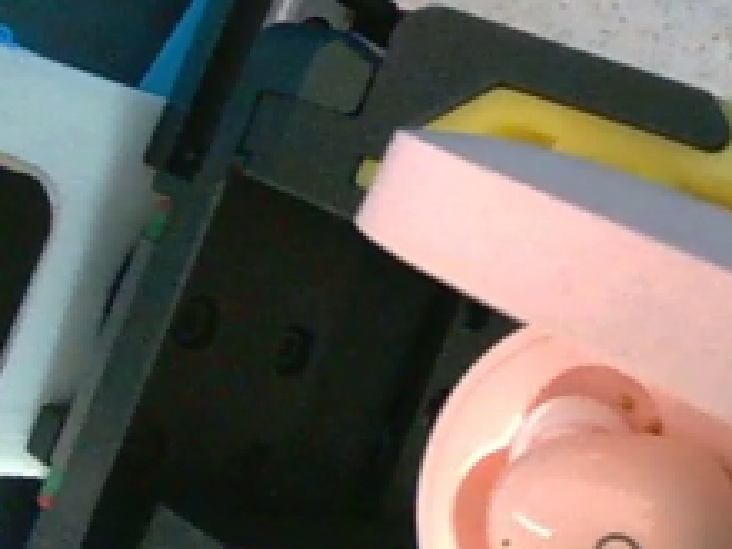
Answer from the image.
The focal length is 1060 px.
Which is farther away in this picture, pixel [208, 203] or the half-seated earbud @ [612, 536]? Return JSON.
{"result": "pixel [208, 203]"}

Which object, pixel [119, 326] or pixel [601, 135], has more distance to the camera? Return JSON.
{"result": "pixel [119, 326]"}

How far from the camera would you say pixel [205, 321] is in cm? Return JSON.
{"result_cm": 14.9}

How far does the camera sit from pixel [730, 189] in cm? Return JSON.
{"result_cm": 10.2}

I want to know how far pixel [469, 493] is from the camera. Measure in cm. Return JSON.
{"result_cm": 10.8}

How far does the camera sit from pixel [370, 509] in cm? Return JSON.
{"result_cm": 16.3}

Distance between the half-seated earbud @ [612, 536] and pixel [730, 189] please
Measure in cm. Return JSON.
{"result_cm": 3.7}

